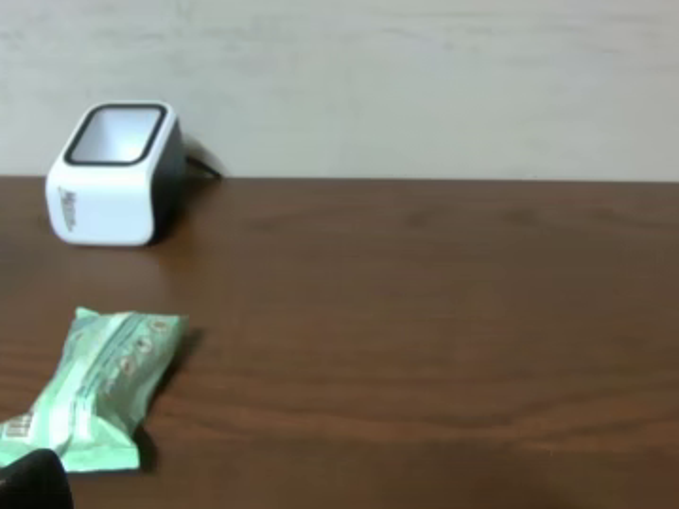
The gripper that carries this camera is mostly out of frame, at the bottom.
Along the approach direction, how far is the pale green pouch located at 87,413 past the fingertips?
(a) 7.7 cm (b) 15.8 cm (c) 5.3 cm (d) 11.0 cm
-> (b)
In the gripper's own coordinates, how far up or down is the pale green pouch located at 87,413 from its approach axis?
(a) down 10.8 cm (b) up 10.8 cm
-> (a)
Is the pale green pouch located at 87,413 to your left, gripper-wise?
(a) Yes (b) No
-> (a)
